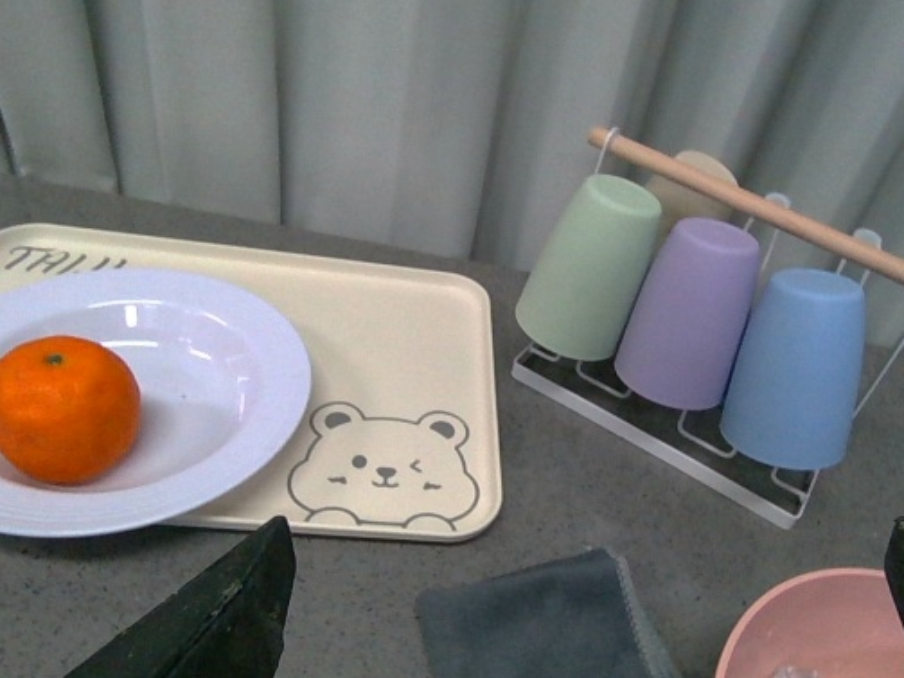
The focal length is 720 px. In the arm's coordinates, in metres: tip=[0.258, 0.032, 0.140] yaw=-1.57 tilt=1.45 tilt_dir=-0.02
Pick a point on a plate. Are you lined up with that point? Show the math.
Plate: pixel (218, 360)
Spot straight below the gripper: below the image
Offset right in the image: about -0.171 m
Offset up in the image: about 0.318 m
Image right, in the arm's axes = (cos(yaw), sin(yaw)) = (cos(-1.57), sin(-1.57)) = (0.001, -1.000)
Image up, in the arm's axes = (-sin(yaw), cos(yaw)) = (1.000, 0.001)
Move = offset right * image right + offset up * image up = -0.171 * (0.001, -1.000) + 0.318 * (1.000, 0.001) = (0.318, 0.171) m
New position = tip + move = (0.258, 0.032) + (0.318, 0.171) = (0.576, 0.203) m
Distance to move = sqrt(0.318^2 + 0.171^2) = 0.361 m
Lined up (within 0.02 m)? 0.361 >= 0.02, so no
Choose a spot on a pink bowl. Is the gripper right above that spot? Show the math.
Pink bowl: pixel (809, 606)
Spot straight below the gripper: below the image
Offset right in the image: about 0.165 m
Offset up in the image: about 0.136 m
Image right, in the arm's axes = (cos(yaw), sin(yaw)) = (cos(-1.57), sin(-1.57)) = (0.001, -1.000)
Image up, in the arm's axes = (-sin(yaw), cos(yaw)) = (1.000, 0.001)
Move = offset right * image right + offset up * image up = 0.165 * (0.001, -1.000) + 0.136 * (1.000, 0.001) = (0.136, -0.165) m
New position = tip + move = (0.258, 0.032) + (0.136, -0.165) = (0.394, -0.133) m
Distance to move = sqrt(0.136^2 + (-0.165)^2) = 0.214 m
Lined up (within 0.02 m)? 0.214 >= 0.02, so no
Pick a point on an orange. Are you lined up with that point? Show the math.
Orange: pixel (58, 405)
Spot straight below the gripper: below the image
Offset right in the image: about -0.208 m
Offset up in the image: about 0.205 m
Image right, in the arm's axes = (cos(yaw), sin(yaw)) = (cos(-1.57), sin(-1.57)) = (0.001, -1.000)
Image up, in the arm's axes = (-sin(yaw), cos(yaw)) = (1.000, 0.001)
Move = offset right * image right + offset up * image up = -0.208 * (0.001, -1.000) + 0.205 * (1.000, 0.001) = (0.205, 0.208) m
New position = tip + move = (0.258, 0.032) + (0.205, 0.208) = (0.463, 0.240) m
Distance to move = sqrt(0.205^2 + 0.208^2) = 0.292 m
Lined up (within 0.02 m)? 0.292 >= 0.02, so no
